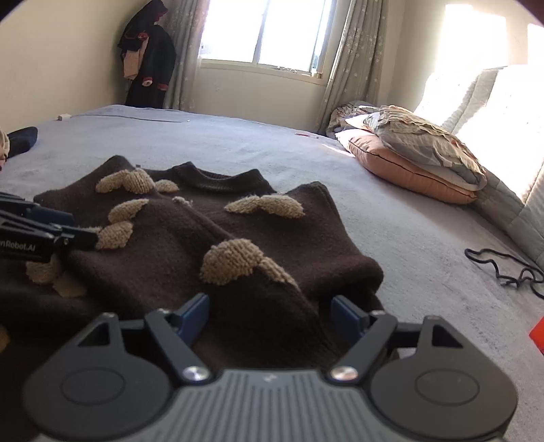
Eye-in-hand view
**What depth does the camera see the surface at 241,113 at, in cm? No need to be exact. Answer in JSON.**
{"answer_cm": 230}

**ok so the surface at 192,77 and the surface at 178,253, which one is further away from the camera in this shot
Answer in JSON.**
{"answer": "surface at 192,77"}

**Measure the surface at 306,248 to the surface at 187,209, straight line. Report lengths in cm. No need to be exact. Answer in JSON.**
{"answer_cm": 11}

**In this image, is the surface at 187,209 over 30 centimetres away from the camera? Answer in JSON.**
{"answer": false}

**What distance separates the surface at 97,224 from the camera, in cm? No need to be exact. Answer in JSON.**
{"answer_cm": 20}

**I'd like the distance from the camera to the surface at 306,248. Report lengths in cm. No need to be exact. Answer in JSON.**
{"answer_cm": 22}

